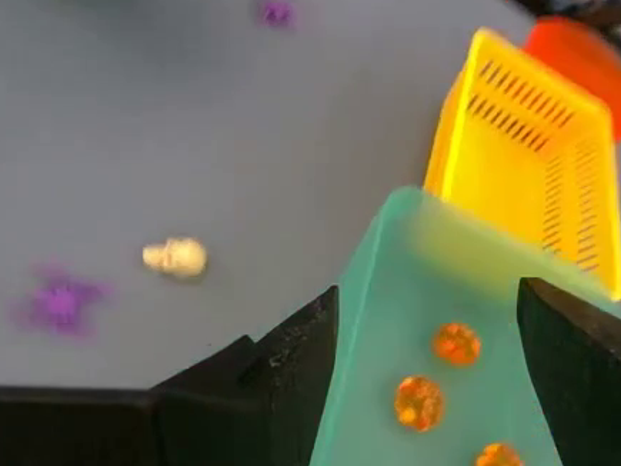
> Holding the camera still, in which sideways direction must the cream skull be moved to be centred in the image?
right
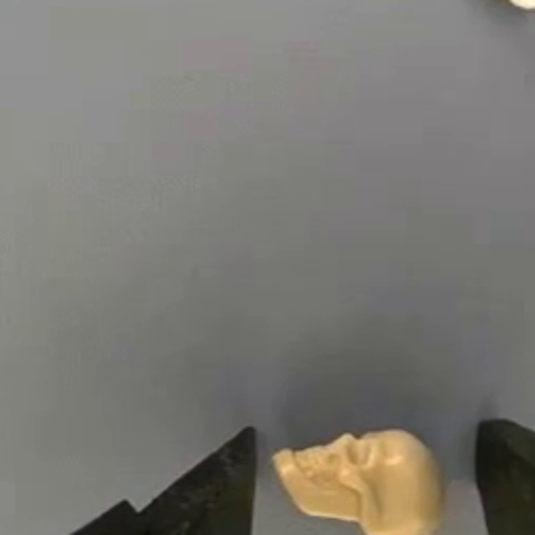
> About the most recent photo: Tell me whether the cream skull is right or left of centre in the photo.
right
